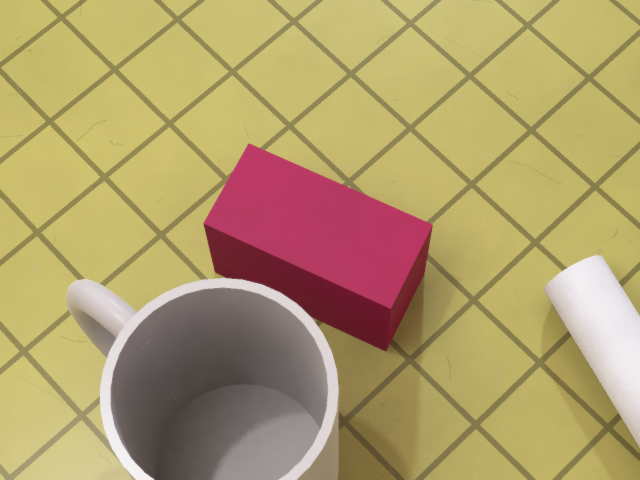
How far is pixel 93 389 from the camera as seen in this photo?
1.647 feet

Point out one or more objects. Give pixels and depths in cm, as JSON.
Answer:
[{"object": "mug", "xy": [213, 382], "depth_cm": 48.9}]

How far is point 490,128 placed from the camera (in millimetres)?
540

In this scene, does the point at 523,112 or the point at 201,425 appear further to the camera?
the point at 523,112

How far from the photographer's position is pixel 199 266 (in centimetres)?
52.0

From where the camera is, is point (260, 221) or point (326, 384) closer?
point (326, 384)

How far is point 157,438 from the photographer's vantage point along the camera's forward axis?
1.582 feet

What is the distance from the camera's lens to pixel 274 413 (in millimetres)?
494

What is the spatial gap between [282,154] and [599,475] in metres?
0.17

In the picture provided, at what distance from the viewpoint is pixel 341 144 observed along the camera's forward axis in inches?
21.20

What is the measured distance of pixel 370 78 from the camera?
1.803ft

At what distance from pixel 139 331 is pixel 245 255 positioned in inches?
3.47

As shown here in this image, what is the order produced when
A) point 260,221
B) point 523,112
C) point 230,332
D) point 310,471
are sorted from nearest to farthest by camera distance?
point 310,471 → point 230,332 → point 260,221 → point 523,112

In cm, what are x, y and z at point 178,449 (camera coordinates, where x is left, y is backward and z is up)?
(5.1, -48.9, -7.6)

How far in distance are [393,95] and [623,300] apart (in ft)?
0.42

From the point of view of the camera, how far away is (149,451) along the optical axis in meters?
0.47

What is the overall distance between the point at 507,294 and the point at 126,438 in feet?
0.55

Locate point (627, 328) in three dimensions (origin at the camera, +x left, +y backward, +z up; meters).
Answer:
(-0.109, -0.482, -0.031)
